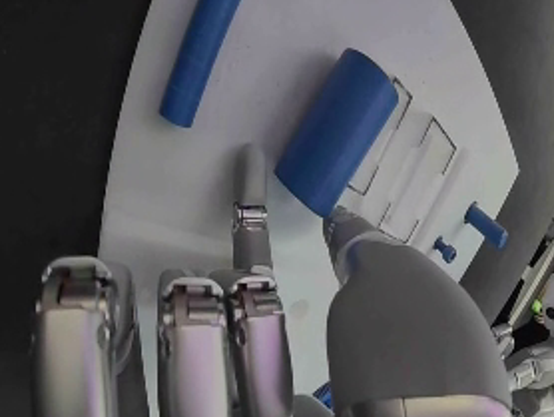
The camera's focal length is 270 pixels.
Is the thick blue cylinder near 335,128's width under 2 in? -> yes
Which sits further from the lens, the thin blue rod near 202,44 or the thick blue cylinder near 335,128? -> The thick blue cylinder is deeper.
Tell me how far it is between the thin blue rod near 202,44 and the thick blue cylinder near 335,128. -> Approximately 61 mm.
